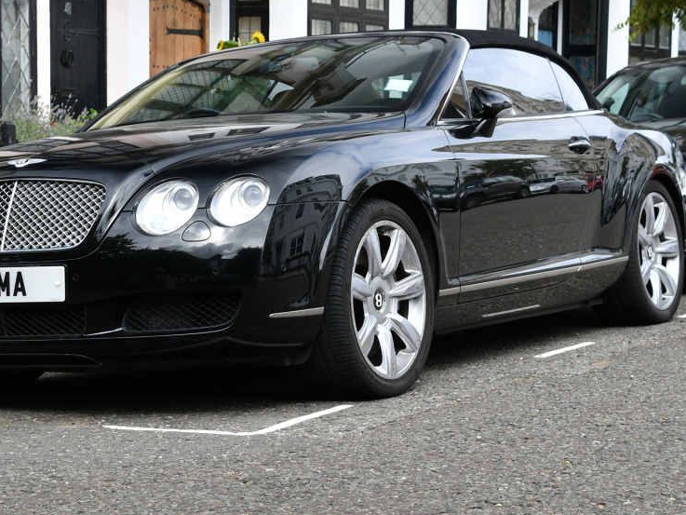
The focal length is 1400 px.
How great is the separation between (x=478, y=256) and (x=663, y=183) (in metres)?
2.14

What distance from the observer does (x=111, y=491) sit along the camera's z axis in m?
3.94

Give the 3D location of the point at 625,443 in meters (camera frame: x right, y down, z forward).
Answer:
(0.92, 0.61, 4.62)

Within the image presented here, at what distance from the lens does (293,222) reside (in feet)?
16.0

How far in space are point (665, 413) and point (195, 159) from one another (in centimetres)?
193

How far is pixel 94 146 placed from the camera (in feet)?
17.4

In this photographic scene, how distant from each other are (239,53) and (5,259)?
218 centimetres

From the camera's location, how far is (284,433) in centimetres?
474

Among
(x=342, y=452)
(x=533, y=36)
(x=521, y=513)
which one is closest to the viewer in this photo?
(x=521, y=513)

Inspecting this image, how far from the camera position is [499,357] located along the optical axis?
259 inches

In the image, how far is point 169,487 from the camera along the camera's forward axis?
3986 mm

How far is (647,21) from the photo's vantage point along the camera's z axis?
65.7 ft

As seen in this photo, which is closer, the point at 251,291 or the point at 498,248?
the point at 251,291

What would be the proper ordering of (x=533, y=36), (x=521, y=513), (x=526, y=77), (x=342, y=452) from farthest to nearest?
(x=533, y=36) → (x=526, y=77) → (x=342, y=452) → (x=521, y=513)

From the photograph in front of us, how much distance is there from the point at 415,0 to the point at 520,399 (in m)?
15.6

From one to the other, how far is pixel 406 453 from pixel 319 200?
40.1 inches

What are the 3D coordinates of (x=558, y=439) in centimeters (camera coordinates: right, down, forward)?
(71, 60, 469)

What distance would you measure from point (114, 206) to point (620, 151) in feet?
10.7

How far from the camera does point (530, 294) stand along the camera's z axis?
6377 millimetres

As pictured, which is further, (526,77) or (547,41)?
(547,41)

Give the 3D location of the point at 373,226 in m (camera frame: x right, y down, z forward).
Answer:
(0.11, -0.12, 5.25)

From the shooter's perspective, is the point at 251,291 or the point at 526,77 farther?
the point at 526,77

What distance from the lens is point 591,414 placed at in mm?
5107
